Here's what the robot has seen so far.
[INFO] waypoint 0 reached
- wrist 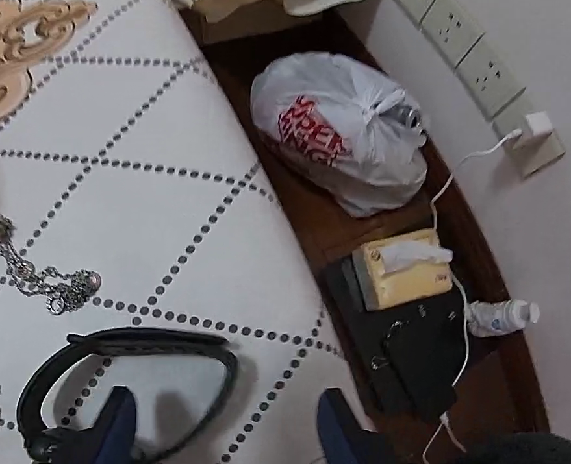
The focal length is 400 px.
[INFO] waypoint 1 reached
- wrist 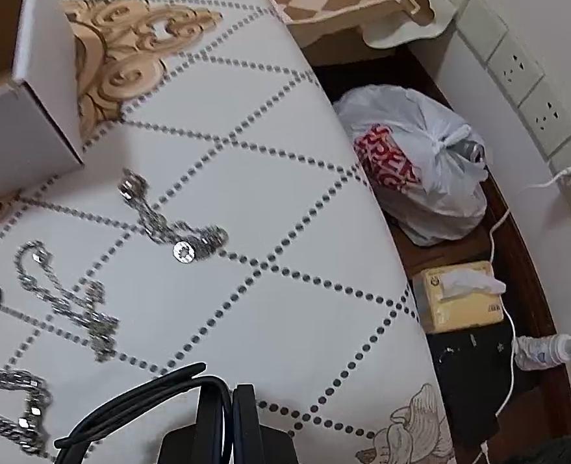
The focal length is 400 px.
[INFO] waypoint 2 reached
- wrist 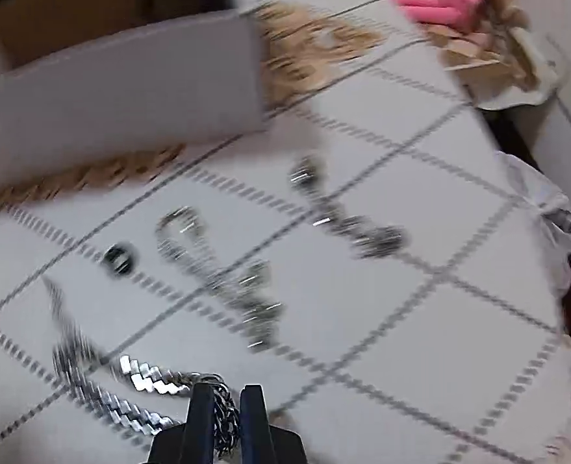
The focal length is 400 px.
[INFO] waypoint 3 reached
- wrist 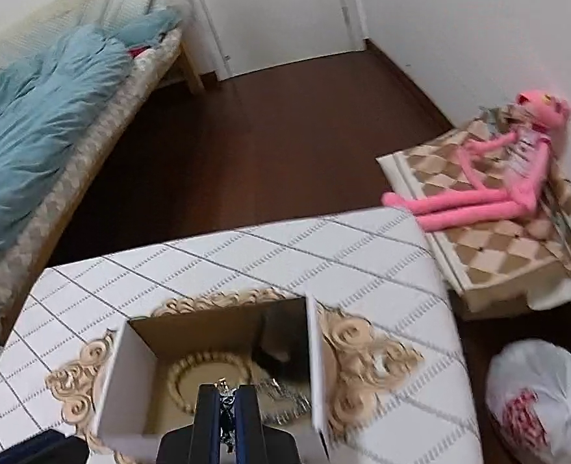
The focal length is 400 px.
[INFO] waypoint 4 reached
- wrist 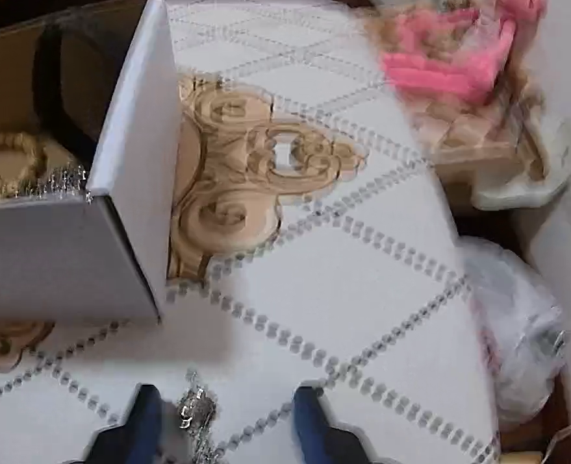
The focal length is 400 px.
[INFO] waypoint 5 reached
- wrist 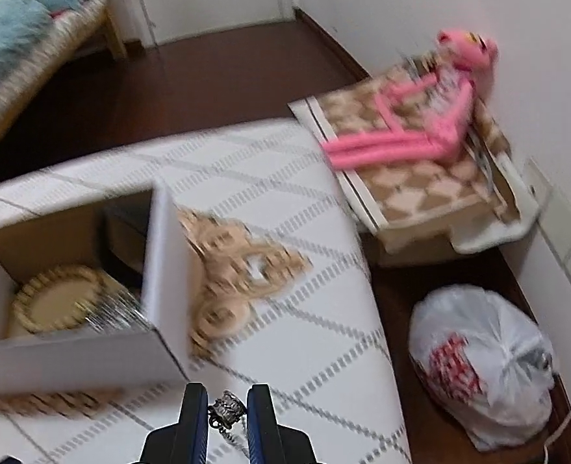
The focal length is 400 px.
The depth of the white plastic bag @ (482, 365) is 481 mm.
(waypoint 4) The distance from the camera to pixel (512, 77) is 591 mm.
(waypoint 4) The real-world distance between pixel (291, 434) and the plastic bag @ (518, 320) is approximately 449 mm.
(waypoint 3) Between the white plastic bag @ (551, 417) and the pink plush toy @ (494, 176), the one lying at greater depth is the pink plush toy.
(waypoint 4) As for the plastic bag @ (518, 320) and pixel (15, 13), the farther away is pixel (15, 13).
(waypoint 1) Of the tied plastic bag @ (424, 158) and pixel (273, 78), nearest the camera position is pixel (273, 78).
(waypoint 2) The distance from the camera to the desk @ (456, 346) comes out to 145 mm.
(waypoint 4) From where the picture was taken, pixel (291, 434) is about 117 mm away.
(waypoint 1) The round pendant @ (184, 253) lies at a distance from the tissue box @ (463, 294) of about 492 mm.
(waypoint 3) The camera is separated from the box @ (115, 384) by 303 mm.
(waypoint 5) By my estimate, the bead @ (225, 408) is 124 mm from the camera.
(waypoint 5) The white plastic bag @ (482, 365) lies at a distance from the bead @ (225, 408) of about 476 mm.
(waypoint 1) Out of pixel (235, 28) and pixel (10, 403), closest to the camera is pixel (10, 403).
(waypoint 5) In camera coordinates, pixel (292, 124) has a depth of 439 mm.
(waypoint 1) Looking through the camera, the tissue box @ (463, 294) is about 549 mm away.
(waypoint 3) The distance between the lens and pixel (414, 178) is 883 mm.
